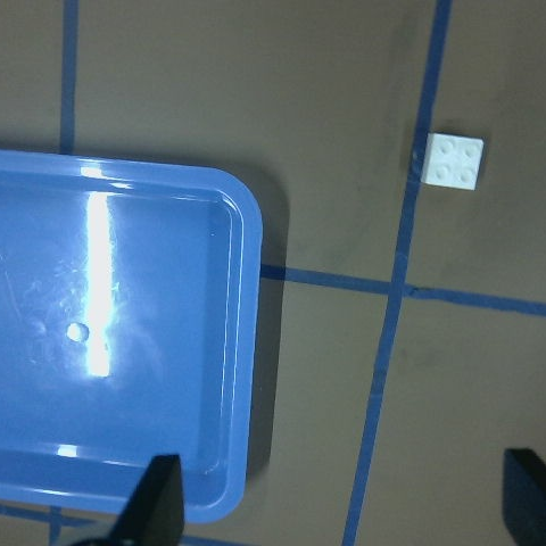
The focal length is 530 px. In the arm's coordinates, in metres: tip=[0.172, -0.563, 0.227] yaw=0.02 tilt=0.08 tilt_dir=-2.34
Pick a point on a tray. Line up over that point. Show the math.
Tray: at (97, 279)
Where the gripper would land: (334, 298)
Offset right in the picture ≈ -0.177 m
Offset up in the picture ≈ 0.019 m
Picture right, in the arm's axes = (cos(yaw), sin(yaw)) = (cos(0.02), sin(0.02)) = (1.000, 0.020)
Picture up, in the arm's axes = (-sin(yaw), cos(yaw)) = (-0.020, 1.000)
Move = offset right × picture right + offset up × picture up = -0.177 × (1.000, 0.020) + 0.019 × (-0.020, 1.000) = (-0.177, 0.015) m
Target = tip + move = (0.172, -0.563) + (-0.177, 0.015) = (-0.005, -0.548) m
Length of the move = √((-0.177)² + 0.015²) = 0.178 m
Lined up to begin with (within 0.02 m)? 0.178 ≥ 0.02, so no
